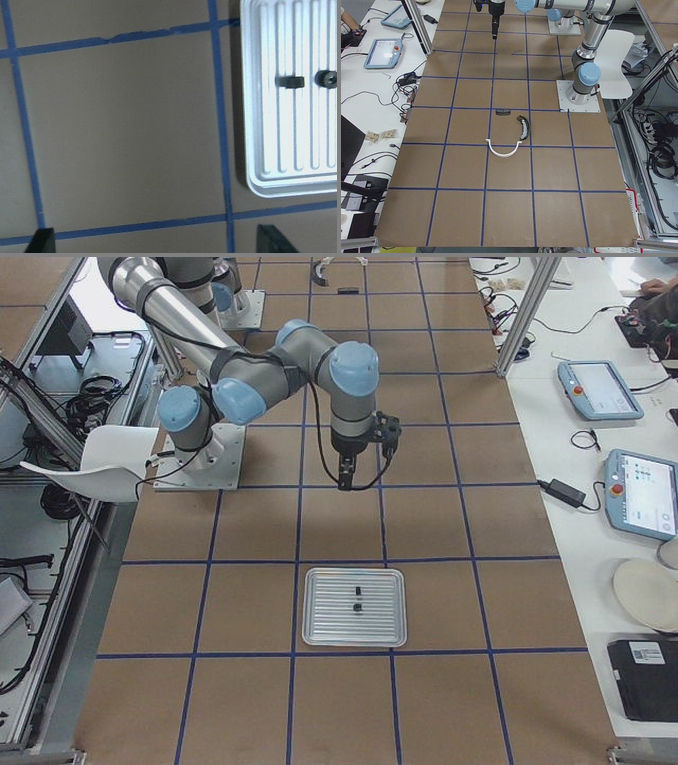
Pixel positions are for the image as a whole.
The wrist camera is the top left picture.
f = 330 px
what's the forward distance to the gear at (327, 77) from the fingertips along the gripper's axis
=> about 9.2 inches
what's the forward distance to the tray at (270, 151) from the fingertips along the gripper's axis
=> about 9.8 inches
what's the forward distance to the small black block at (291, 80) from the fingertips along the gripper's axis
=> about 9.2 inches
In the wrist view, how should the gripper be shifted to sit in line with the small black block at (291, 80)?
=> 6.9 inches right, then 2.8 inches up
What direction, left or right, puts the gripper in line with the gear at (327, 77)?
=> right
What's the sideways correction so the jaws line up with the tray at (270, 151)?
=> 6.3 inches right
